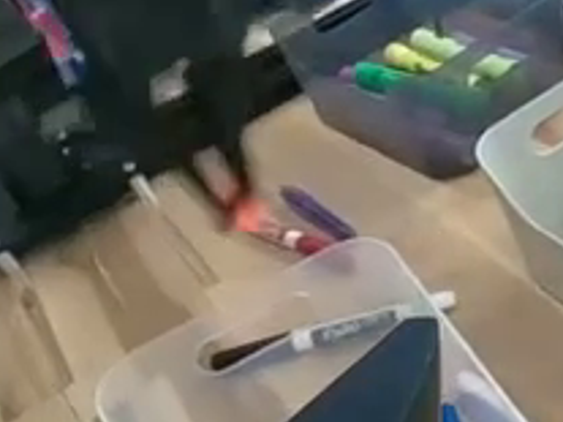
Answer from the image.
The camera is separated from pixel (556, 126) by 0.46 m.
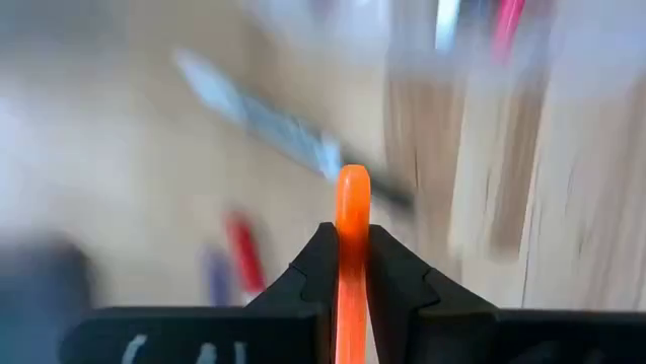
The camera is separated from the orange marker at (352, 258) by 0.09 m.
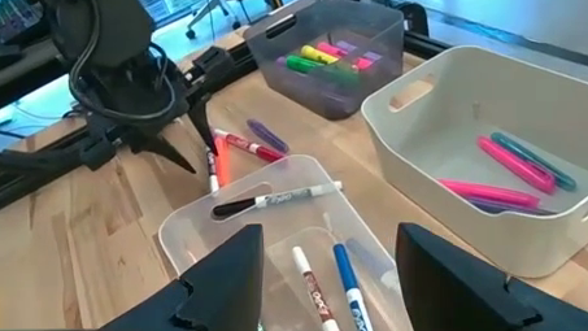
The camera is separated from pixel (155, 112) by 0.37 m.
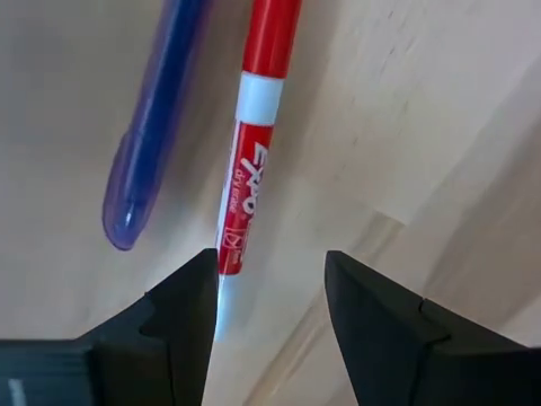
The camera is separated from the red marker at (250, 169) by 0.10 m.
